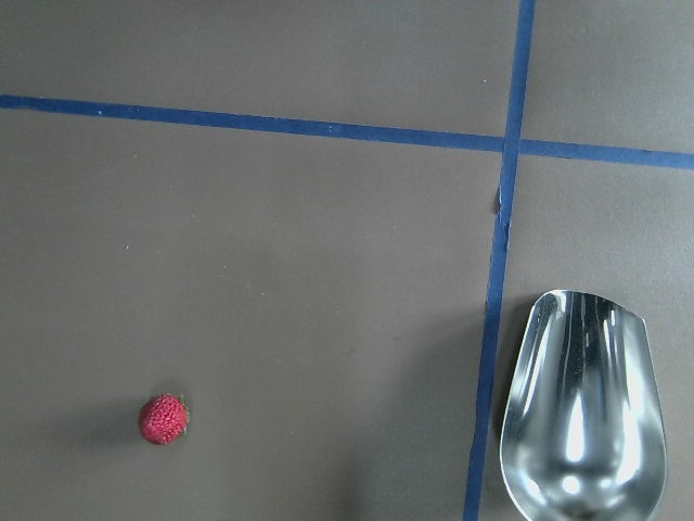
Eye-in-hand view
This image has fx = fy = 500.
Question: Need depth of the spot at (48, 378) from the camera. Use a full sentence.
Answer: Relative to the camera, the spot at (48, 378) sits at a depth of 35.7 cm.

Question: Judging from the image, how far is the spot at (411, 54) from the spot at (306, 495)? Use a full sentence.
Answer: The Euclidean distance from the spot at (411, 54) to the spot at (306, 495) measures 30.8 cm.

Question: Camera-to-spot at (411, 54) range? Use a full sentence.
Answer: The depth of the spot at (411, 54) is 33.9 cm.

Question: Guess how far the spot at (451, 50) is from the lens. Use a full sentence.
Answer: The picture puts the spot at (451, 50) at a depth of 33.7 cm.

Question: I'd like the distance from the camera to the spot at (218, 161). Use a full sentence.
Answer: The distance from the camera to the spot at (218, 161) comes out to 34.9 cm.

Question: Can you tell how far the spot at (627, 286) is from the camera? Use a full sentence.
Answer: Measured from the camera, the spot at (627, 286) is 32.9 cm away.

